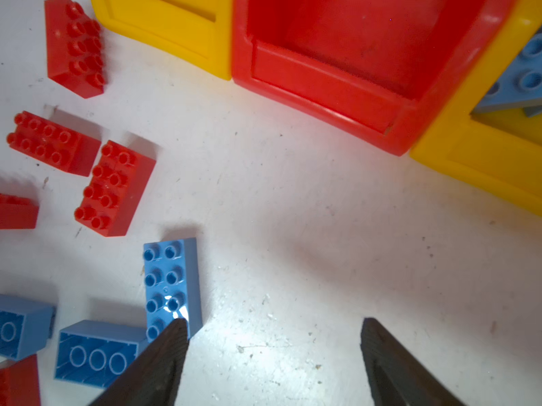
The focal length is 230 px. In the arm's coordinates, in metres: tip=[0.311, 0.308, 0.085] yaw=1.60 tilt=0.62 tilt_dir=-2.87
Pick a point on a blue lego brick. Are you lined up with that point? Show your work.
Blue lego brick: at (98, 347)
Spot straight below the gripper: (287, 287)
Error right in the picture ≈ -0.136 m
Error up in the picture ≈ -0.039 m
Picture right, in the arm's axes = (cos(yaw), sin(yaw)) = (cos(1.60), sin(1.60)) = (-0.029, 1.000)
Picture up, in the arm's axes = (-sin(yaw), cos(yaw)) = (-1.000, -0.029)
Move = error right × picture right + error up × picture up = -0.136 × (-0.029, 1.000) + (-0.039) × (-1.000, -0.029) = (0.043, -0.135) m
Target = tip + move = (0.311, 0.308) + (0.043, -0.135) = (0.354, 0.173) m
Length of the move = √(0.043² + (-0.135)²) = 0.142 m
Lined up (within 0.02 m)? 0.142 ≥ 0.02, so no
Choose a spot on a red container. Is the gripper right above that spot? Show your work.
Red container: at (367, 62)
Spot straight below the gripper: (287, 287)
Error right in the picture ≈ 0.061 m
Error up in the picture ≈ 0.151 m
Picture right, in the arm's axes = (cos(yaw), sin(yaw)) = (cos(1.60), sin(1.60)) = (-0.029, 1.000)
Picture up, in the arm's axes = (-sin(yaw), cos(yaw)) = (-1.000, -0.029)
Move = error right × picture right + error up × picture up = 0.061 × (-0.029, 1.000) + 0.151 × (-1.000, -0.029) = (-0.153, 0.057) m
Target = tip + move = (0.311, 0.308) + (-0.153, 0.057) = (0.158, 0.365) m
Length of the move = √((-0.153)² + 0.057²) = 0.163 m
Lined up (within 0.02 m)? 0.163 ≥ 0.02, so no
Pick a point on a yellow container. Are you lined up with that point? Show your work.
Yellow container: at (185, 25)
Spot straight below the gripper: (287, 287)
Error right in the picture ≈ -0.058 m
Error up in the picture ≈ 0.161 m
Picture right, in the arm's axes = (cos(yaw), sin(yaw)) = (cos(1.60), sin(1.60)) = (-0.029, 1.000)
Picture up, in the arm's axes = (-sin(yaw), cos(yaw)) = (-1.000, -0.029)
Move = error right × picture right + error up × picture up = -0.058 × (-0.029, 1.000) + 0.161 × (-1.000, -0.029) = (-0.159, -0.063) m
Target = tip + move = (0.311, 0.308) + (-0.159, -0.063) = (0.152, 0.245) m
Length of the move = √((-0.159)² + (-0.063)²) = 0.171 m
Lined up (within 0.02 m)? 0.171 ≥ 0.02, so no
